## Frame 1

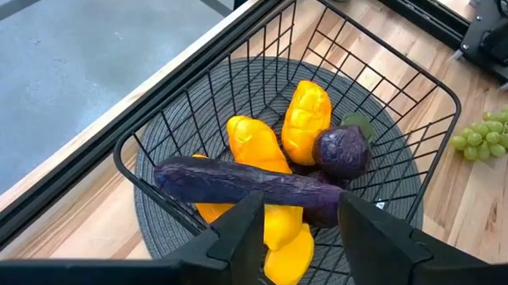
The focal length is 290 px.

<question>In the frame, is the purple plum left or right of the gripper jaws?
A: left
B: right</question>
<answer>B</answer>
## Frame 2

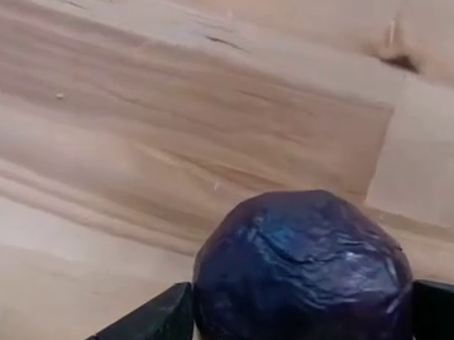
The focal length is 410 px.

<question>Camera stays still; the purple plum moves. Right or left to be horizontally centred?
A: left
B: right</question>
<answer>A</answer>
